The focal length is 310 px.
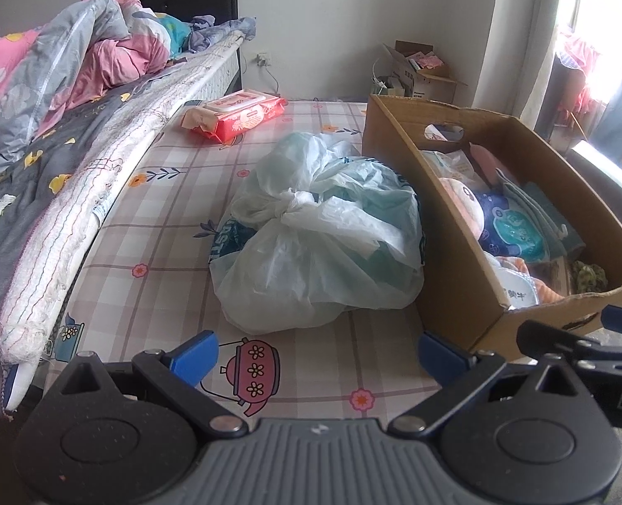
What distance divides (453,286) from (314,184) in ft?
0.482

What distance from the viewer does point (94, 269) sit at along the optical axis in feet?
1.068

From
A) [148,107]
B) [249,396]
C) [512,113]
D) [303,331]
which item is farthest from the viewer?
[512,113]

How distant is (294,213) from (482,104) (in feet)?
5.694

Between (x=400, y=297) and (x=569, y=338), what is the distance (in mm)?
162

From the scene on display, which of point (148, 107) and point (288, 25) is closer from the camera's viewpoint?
point (148, 107)

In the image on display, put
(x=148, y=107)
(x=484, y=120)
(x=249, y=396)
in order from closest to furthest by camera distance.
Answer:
(x=249, y=396)
(x=484, y=120)
(x=148, y=107)

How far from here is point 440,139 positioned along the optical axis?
0.480 m

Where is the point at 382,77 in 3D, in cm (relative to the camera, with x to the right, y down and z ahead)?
(45.9, -114.9, 175.9)

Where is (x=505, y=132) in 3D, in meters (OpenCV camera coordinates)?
(0.361, -0.228, 0.463)

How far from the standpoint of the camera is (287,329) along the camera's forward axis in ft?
0.950

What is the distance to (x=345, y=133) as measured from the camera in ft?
1.874

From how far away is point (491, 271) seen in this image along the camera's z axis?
0.623 feet

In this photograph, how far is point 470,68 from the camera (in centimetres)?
135.6

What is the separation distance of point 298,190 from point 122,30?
1097mm

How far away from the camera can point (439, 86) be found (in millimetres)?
1552

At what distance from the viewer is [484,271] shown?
7.47 inches

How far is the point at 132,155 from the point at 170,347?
362 mm

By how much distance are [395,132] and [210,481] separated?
1.194 ft

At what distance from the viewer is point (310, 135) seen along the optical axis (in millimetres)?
319

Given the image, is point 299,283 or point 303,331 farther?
point 303,331

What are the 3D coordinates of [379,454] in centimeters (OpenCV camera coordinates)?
(1.3, 3.9, 4.9)

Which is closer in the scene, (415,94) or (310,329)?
(310,329)
